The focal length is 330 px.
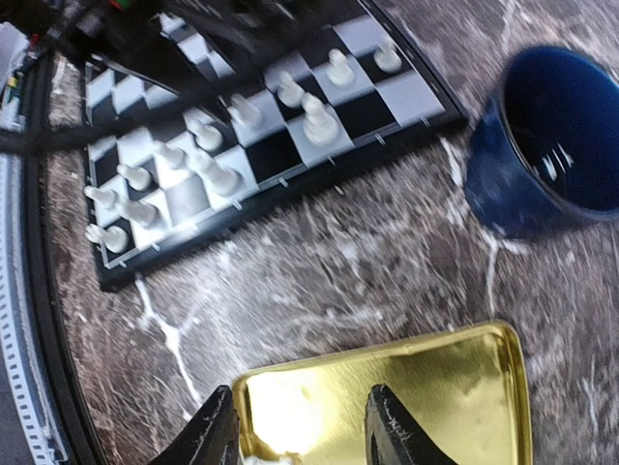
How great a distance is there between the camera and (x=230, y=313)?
20.4 cm

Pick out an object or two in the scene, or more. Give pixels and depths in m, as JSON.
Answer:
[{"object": "gold tray", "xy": [455, 387], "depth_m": 0.166}]

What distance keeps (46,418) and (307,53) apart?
1.259 feet

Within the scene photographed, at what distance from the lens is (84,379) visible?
218 millimetres

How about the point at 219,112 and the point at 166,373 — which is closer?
the point at 219,112

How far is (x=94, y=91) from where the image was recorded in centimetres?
25.6

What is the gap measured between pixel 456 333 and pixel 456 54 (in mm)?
198

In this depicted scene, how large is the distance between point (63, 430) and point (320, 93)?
356mm

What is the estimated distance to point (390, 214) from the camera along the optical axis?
0.196m

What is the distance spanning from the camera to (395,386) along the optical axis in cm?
17.4

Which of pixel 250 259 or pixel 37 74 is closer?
pixel 250 259

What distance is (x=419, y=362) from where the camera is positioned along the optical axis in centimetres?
17.4

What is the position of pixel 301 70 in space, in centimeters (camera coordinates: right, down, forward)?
(0.0, -11.2, 21.0)

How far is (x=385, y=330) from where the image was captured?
18.4 centimetres

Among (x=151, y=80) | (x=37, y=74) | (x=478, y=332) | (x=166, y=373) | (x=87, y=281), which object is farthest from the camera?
(x=37, y=74)

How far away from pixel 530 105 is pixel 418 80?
7.4cm

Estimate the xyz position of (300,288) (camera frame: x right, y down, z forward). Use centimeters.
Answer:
(0.0, 3.3, 19.9)

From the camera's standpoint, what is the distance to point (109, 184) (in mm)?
226
